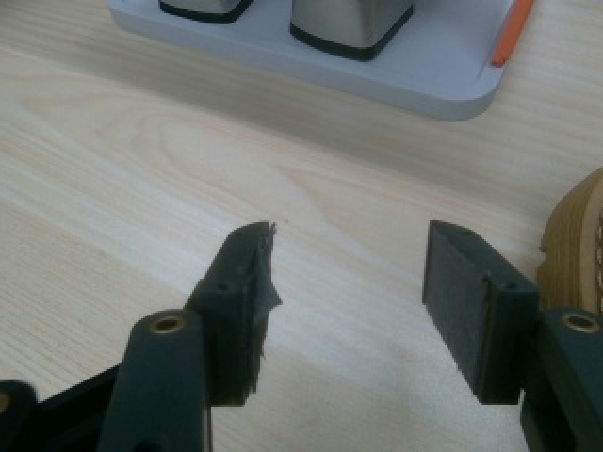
The distance between the lens and the spot at pixel (0, 319) is 16 centimetres.
Taking depth into account, the spot at pixel (225, 292) and the spot at pixel (72, 104) are 20 centimetres apart.
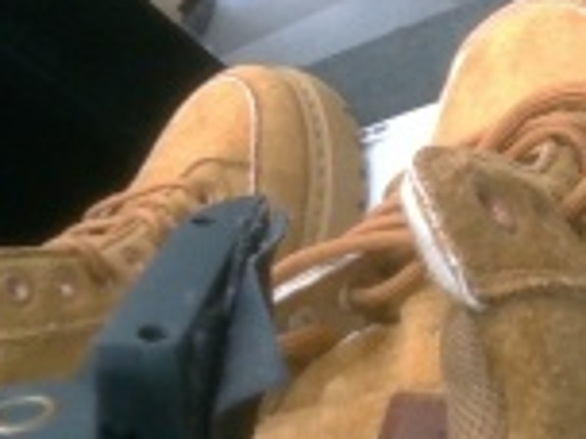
The distance between the lens and the spot at pixel (59, 9) is 151 centimetres.
Taking depth into account, the spot at pixel (418, 1) and the spot at pixel (264, 94) are 162 centimetres apart.
